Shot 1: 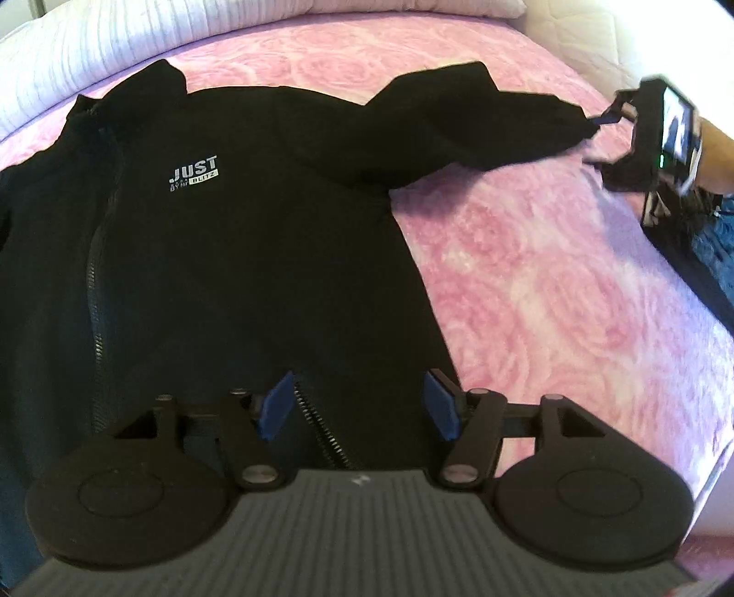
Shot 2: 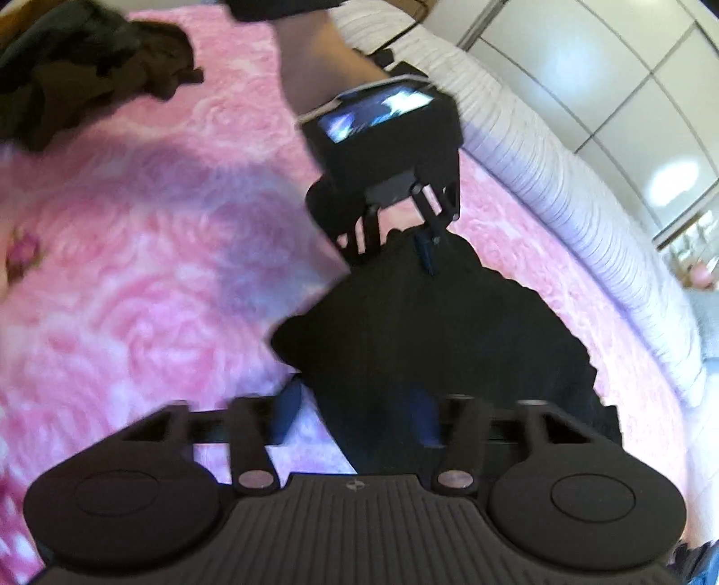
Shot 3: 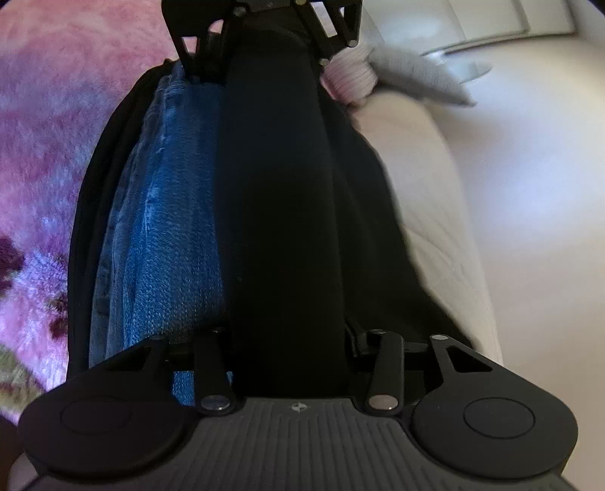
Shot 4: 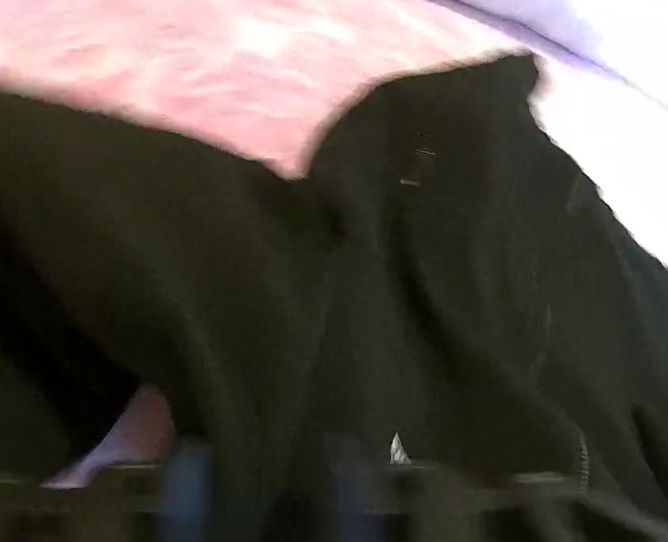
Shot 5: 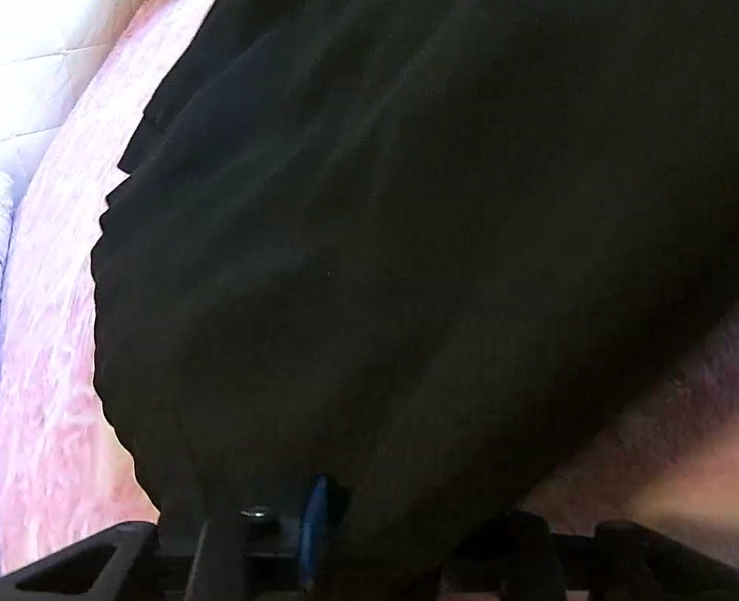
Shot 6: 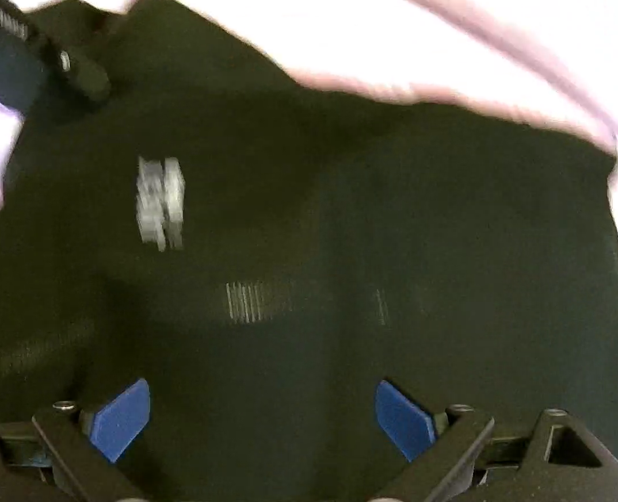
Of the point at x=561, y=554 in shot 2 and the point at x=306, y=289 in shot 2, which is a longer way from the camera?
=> the point at x=306, y=289 in shot 2
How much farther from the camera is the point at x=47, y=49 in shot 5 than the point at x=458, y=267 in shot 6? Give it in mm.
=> 625 mm
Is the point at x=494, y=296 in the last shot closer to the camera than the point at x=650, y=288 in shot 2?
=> yes
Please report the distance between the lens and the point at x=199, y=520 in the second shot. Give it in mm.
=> 43 mm
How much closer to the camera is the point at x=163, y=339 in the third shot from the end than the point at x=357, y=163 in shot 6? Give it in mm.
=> 201 mm
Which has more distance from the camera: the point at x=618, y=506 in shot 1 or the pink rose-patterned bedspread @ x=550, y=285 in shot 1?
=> the pink rose-patterned bedspread @ x=550, y=285 in shot 1
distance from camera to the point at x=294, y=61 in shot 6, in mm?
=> 405 mm
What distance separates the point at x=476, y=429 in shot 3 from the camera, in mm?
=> 44 mm
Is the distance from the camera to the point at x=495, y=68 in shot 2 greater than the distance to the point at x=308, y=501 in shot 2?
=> yes
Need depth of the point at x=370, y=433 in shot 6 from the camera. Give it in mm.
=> 247 mm
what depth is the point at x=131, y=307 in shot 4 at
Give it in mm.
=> 144 mm
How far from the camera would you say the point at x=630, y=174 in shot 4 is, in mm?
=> 608 mm
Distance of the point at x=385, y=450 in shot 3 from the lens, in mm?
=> 43 mm
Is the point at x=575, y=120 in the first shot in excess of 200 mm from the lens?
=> yes
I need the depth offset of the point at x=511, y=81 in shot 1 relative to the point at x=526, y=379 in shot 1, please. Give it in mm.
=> 202 mm
